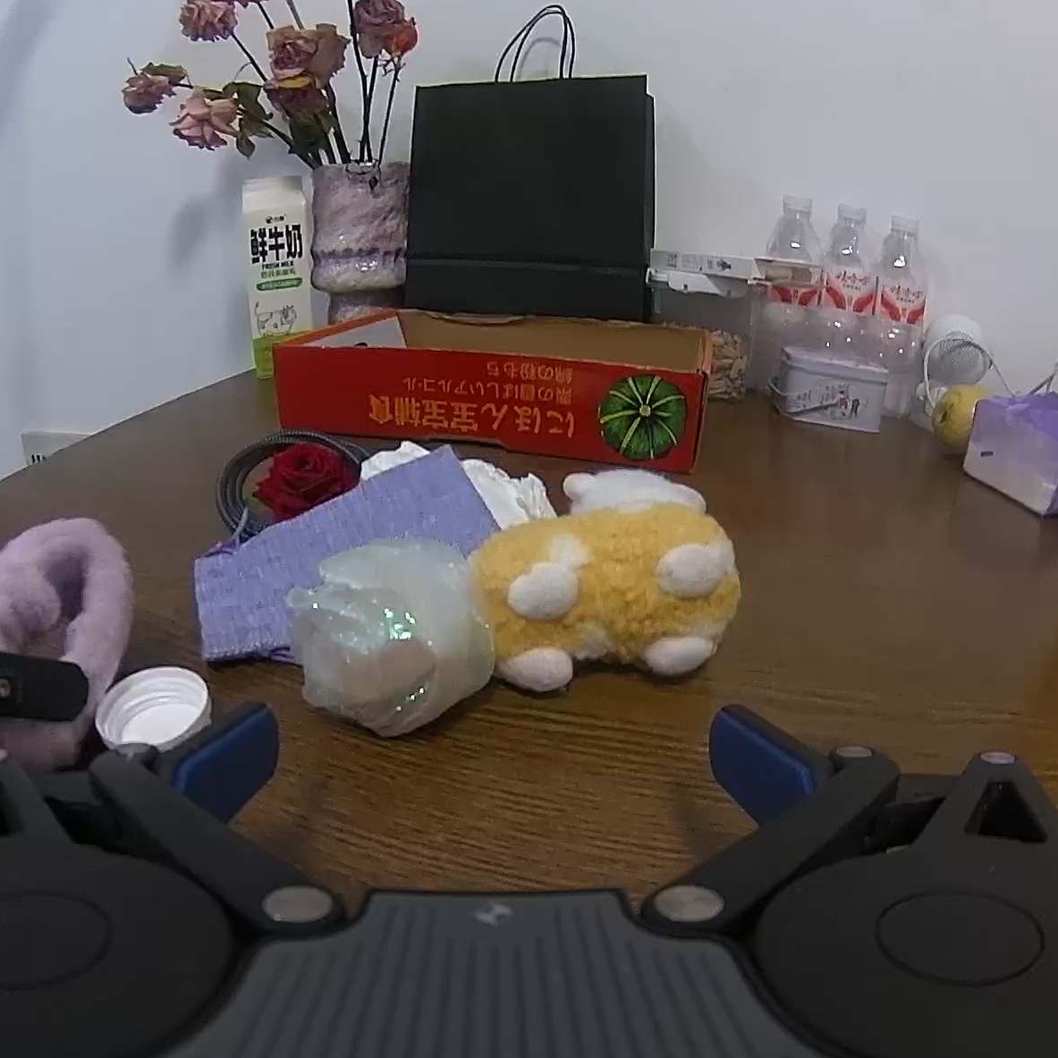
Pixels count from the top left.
**Considering only the purple pouch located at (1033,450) and the white plastic lid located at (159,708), is the purple pouch in the background or the foreground?**
The background

**If the arm swaps the places of the purple pouch and the white plastic lid, which way does the purple pouch travel in the image, left or right?**
Left

**Which side of the purple pouch, right or left, should a spoon go if it must sit between the purple pouch and the white plastic lid in the picture?**
Left

**Judging sizes from this photo as if everything were the same distance away, would you underestimate or overestimate the size of the purple pouch relative to the white plastic lid?**
Underestimate

